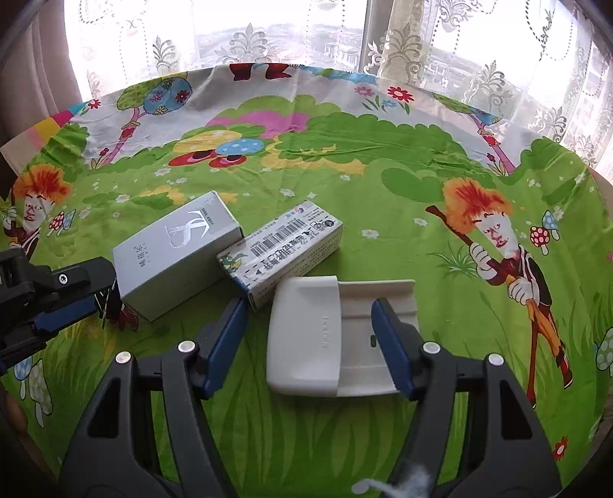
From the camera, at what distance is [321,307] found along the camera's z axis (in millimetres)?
111

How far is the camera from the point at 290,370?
93mm

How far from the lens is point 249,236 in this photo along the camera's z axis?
134mm

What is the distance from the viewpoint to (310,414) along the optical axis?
97mm

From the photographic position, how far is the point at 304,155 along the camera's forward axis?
23.6 cm

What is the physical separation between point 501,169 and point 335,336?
0.342 meters

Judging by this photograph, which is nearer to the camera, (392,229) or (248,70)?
(392,229)

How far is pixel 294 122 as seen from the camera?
0.278 meters

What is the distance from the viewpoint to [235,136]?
262mm

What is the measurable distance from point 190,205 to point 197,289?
0.176ft

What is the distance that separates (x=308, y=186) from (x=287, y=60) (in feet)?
0.985

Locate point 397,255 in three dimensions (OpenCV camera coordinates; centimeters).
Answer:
(6.4, 1.3, 16.3)

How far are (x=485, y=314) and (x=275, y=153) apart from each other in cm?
24.7

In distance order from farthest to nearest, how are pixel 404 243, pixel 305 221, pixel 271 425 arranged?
pixel 404 243, pixel 305 221, pixel 271 425

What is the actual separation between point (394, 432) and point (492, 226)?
0.212 m

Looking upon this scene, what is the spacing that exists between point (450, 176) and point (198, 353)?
0.286m

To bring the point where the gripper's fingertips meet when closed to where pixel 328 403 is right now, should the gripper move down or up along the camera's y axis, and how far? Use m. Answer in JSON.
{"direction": "down", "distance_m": 0.050}

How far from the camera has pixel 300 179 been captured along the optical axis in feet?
0.690

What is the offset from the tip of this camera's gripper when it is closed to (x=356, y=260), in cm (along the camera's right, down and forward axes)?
(3.0, -2.1, 3.0)

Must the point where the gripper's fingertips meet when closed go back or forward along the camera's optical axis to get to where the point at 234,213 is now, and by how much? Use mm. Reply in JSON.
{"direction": "forward", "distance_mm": 50}

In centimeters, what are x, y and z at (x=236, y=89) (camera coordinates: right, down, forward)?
(-11.7, -23.3, 30.5)

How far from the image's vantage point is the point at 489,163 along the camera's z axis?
10.17 inches

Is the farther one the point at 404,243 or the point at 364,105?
the point at 364,105

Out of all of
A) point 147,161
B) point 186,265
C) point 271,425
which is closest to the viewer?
point 271,425

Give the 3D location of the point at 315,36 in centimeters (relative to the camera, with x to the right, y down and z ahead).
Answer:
(0.9, -36.2, 30.7)

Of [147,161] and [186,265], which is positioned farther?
[147,161]

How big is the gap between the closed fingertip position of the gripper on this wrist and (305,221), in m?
0.048
